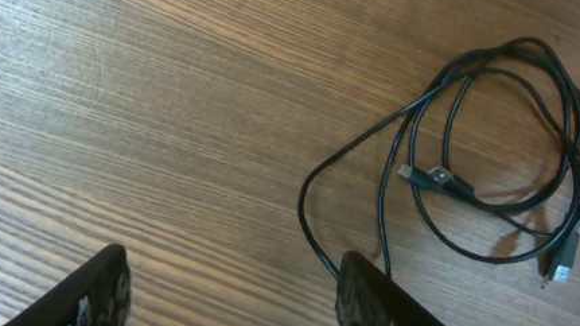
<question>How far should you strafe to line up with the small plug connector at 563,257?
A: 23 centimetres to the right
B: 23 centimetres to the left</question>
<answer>A: 23 centimetres to the right</answer>
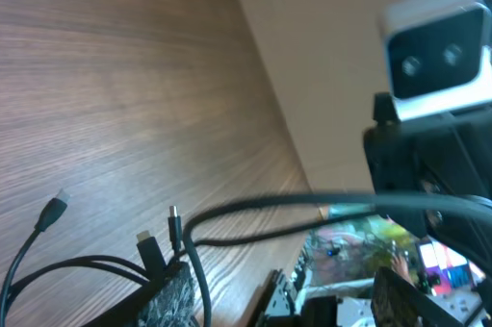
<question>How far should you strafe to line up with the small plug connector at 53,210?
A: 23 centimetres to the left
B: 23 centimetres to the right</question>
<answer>A: 23 centimetres to the left</answer>
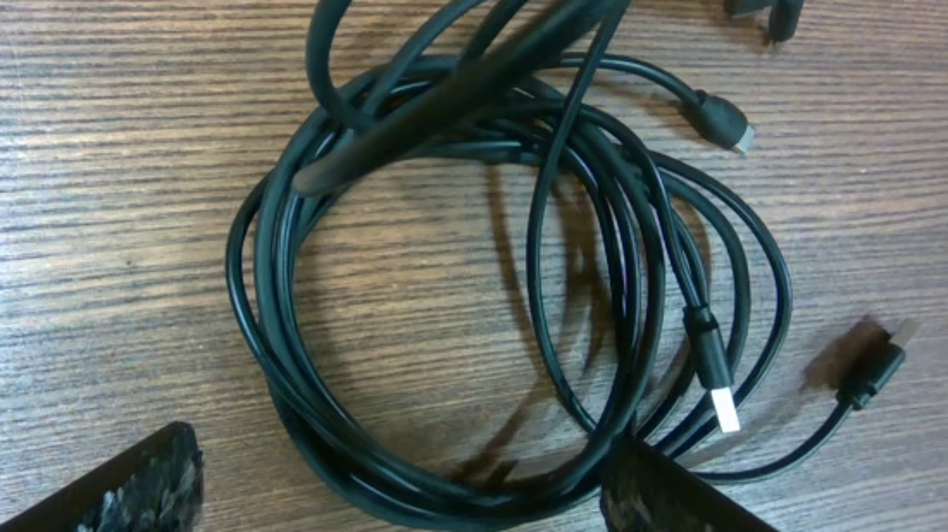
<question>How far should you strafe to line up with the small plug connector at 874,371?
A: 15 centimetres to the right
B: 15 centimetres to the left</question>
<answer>A: 15 centimetres to the right</answer>
